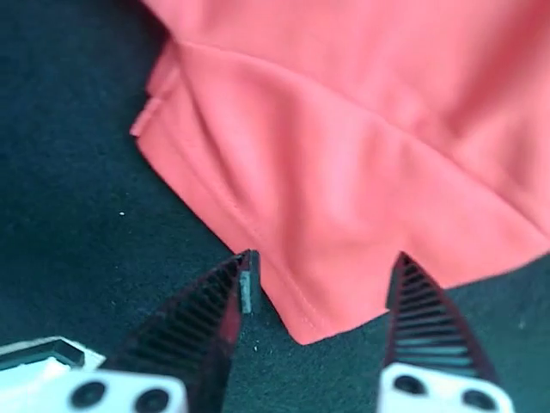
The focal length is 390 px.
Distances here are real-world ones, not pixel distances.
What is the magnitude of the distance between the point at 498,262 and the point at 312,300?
0.080 meters

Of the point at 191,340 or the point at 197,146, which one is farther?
the point at 197,146

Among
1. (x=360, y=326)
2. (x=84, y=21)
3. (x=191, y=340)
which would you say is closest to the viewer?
(x=191, y=340)

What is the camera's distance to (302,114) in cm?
14.3

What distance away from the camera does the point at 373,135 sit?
5.93 inches

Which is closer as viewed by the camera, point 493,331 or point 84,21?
point 84,21

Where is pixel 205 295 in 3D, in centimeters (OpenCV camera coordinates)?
(-1.8, 2.6, 10.7)

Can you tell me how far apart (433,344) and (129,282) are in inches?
4.99

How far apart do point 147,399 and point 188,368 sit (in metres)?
0.012

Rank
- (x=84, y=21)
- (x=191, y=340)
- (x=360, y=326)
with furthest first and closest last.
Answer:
(x=360, y=326)
(x=84, y=21)
(x=191, y=340)

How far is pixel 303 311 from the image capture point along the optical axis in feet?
0.582

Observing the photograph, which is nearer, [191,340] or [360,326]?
[191,340]

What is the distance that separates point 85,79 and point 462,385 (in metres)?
0.143

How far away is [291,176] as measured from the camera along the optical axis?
0.499ft

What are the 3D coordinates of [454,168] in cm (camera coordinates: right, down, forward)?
(7.1, -1.3, 15.2)

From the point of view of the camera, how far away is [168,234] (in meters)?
0.161

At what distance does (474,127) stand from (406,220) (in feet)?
0.143

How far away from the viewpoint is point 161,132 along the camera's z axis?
146mm

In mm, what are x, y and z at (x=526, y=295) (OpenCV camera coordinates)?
(117, 43, 178)

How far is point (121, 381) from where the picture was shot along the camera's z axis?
76mm

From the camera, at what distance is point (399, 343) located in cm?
8.9

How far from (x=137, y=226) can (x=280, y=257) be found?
2.39 inches

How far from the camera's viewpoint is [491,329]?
0.607 ft
